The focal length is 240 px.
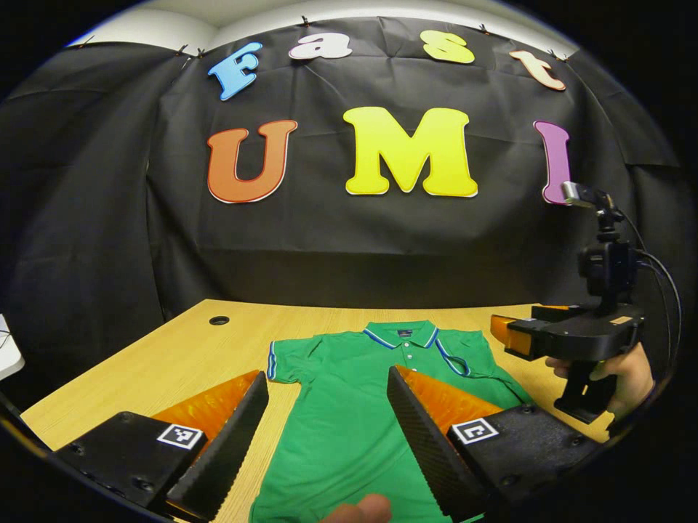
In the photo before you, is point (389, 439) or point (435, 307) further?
point (435, 307)

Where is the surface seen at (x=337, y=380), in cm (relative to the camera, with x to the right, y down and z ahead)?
(-1.5, 21.9, 33.3)

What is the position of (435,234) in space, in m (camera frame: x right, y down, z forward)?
(0.223, -0.080, 0.570)

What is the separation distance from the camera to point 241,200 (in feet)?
1.899

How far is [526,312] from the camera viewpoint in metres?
0.548

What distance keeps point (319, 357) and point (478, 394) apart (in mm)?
297

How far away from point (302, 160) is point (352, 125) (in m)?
0.174

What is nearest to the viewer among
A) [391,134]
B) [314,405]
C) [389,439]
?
[389,439]

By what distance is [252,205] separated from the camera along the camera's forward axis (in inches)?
22.77

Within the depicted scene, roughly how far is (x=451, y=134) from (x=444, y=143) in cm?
4.0

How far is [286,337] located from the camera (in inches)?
18.63

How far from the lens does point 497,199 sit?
0.517m

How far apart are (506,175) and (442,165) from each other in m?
0.192

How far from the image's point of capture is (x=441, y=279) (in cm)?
60.9

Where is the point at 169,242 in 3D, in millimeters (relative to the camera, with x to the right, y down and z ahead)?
(-585, -76, 595)

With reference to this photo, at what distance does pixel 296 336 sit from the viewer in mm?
478

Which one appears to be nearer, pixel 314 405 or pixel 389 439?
pixel 389 439

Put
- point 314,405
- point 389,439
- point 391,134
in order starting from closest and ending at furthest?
1. point 389,439
2. point 314,405
3. point 391,134

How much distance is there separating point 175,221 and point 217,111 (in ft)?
1.415

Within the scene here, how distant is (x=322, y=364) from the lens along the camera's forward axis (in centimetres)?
37.7

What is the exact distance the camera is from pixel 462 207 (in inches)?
21.51

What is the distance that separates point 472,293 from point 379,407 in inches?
19.28

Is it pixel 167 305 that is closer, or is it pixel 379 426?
pixel 379 426
